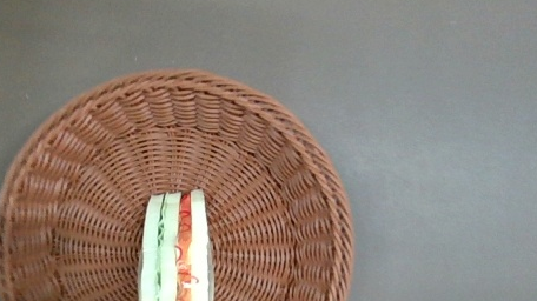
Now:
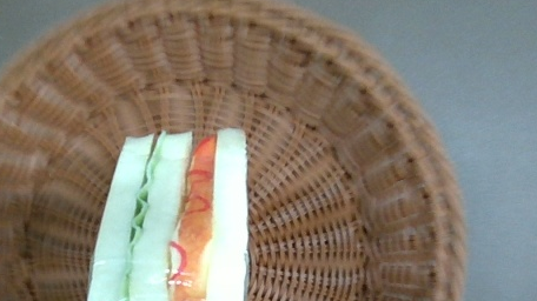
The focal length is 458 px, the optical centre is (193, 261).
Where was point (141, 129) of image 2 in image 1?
[134, 160]
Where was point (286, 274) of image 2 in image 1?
[240, 255]
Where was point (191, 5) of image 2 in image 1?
[166, 83]
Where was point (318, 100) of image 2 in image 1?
[253, 138]
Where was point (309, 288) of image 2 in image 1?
[256, 265]
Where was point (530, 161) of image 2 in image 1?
[400, 171]
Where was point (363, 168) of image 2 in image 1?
[287, 181]
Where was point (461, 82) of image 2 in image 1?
[350, 119]
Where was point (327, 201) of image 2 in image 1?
[265, 204]
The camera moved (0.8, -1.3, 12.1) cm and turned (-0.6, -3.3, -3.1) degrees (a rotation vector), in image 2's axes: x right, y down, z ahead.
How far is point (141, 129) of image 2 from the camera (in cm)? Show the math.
Same point in image 1: (134, 160)
Lens distortion: small
Without the rotation = (134, 160) rotated by (0.6, 3.3, 3.1) degrees = (166, 153)
Shift in x = 166 - 141 = 25 px
Pixels from centre = 166 - 193 = -27 px
Depth = (focal length * move right - pixels from centre * move ahead) / shift = (458 * 0.8 - (-27) * 12.1) / 25 = (366.4 - (-326.7)) / 25 = 693.1 / 25 = 27.7 cm
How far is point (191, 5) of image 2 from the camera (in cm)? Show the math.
Same point in image 1: (166, 83)
Lens distortion: small
Without the rotation = (166, 83) rotated by (0.6, 3.3, 3.1) degrees = (202, 77)
Shift in y = 77 - 5 = 72 px
Pixels from centre = 77 - 261 = -184 px
Depth = (focal length * move down - pixels from centre * move ahead) / shift = (458 * (-1.3) - (-184) * 12.1) / 72 = (-595.4 - (-2226.4)) / 72 = 1631 / 72 = 22.7 cm
